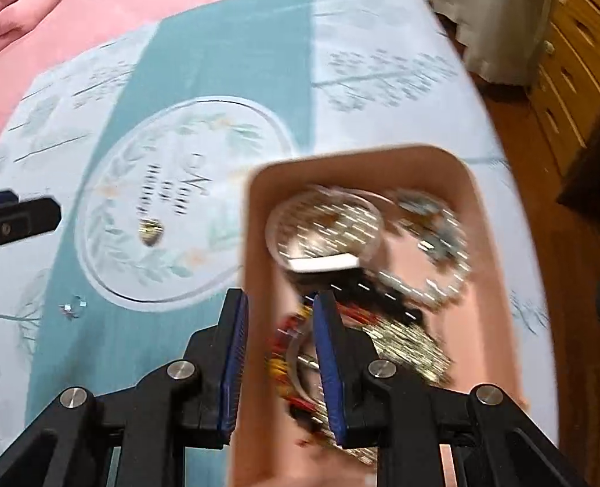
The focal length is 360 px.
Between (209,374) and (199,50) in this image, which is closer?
(209,374)

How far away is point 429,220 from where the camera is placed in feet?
0.701

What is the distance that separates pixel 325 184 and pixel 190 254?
0.107 metres

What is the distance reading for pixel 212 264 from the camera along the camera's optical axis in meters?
0.238

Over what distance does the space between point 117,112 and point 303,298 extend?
1.009 ft

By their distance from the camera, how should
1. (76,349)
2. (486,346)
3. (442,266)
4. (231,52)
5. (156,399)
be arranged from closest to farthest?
(156,399) → (486,346) → (442,266) → (76,349) → (231,52)

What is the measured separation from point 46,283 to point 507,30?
49.46 inches

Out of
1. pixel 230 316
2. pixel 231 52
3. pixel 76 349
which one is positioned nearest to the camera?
pixel 230 316

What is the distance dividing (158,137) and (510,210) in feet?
0.997

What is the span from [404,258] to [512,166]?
97.7 cm

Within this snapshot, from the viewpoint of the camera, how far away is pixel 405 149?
19.3 cm

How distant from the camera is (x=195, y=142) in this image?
11.53 inches

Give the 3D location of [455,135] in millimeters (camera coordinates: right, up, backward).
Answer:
(120, 80, -244)

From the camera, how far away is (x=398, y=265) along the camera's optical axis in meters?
0.211

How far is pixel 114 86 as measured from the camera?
37.6cm

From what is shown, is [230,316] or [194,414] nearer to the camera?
[194,414]

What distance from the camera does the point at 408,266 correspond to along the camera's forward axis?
210 mm

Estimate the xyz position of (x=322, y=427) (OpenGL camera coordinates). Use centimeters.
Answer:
(1.3, -9.6, -16.9)

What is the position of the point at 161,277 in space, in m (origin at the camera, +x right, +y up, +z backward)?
(-0.099, -0.026, -0.242)

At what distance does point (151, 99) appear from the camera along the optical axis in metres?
0.340

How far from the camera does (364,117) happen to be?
0.267m

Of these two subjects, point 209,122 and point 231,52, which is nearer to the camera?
point 209,122

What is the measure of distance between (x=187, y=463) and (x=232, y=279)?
12.6cm
